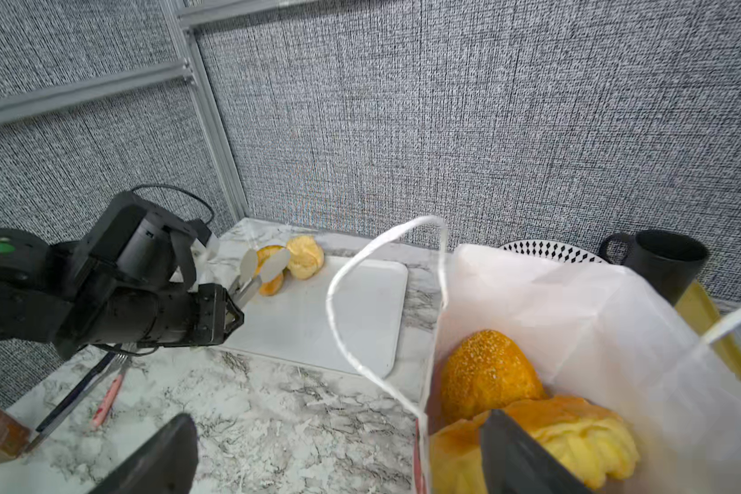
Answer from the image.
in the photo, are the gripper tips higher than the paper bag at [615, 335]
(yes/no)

No.

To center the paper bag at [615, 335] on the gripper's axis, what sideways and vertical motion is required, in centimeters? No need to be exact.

To center the paper bag at [615, 335] on the tool axis, the gripper moves 20 centimeters right and 5 centimeters down.

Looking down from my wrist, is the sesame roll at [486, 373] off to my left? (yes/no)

no

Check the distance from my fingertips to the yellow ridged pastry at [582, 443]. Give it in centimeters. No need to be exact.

About 18 centimeters.

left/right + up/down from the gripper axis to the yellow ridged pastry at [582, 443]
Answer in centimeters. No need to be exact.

It's 15 centimeters right and 9 centimeters down in the gripper's frame.

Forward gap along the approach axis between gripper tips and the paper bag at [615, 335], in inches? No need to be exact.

4 inches from the fingertips.

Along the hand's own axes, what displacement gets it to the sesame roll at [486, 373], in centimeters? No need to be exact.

In the end effector's own frame, reaching the sesame roll at [486, 373] takes a move of 13 centimeters right, 11 centimeters down and 14 centimeters forward.

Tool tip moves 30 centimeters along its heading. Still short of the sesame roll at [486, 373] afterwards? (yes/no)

no

